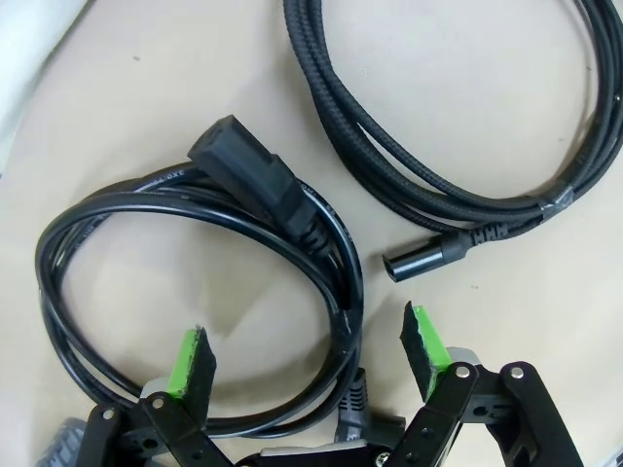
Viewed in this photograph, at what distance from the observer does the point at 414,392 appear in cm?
17.7

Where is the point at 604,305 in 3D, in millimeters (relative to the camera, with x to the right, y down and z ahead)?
(187, 42, 168)

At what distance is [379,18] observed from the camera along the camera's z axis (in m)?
0.116

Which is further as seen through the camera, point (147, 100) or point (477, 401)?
point (147, 100)

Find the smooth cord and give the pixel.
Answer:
(108, 220)

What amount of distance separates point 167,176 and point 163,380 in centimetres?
7.2

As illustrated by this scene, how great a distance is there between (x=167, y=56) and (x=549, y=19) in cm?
16.9

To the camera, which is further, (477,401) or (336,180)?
(336,180)

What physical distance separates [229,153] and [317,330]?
9.4 cm

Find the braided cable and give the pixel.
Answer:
(389,165)

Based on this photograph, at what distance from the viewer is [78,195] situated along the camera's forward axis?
0.133 m

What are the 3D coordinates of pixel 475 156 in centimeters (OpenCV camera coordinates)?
(6.8, -3.5, 13.6)

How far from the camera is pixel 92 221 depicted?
130 mm

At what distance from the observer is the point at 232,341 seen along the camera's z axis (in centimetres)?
16.0

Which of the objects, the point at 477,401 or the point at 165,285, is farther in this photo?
the point at 165,285

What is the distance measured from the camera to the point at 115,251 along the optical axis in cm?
14.2

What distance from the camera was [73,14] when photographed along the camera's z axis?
0.104m

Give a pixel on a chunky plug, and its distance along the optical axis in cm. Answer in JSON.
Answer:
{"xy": [248, 175], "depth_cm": 10.3}

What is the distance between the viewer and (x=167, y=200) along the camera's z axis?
0.357 ft

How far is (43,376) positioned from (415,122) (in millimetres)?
257
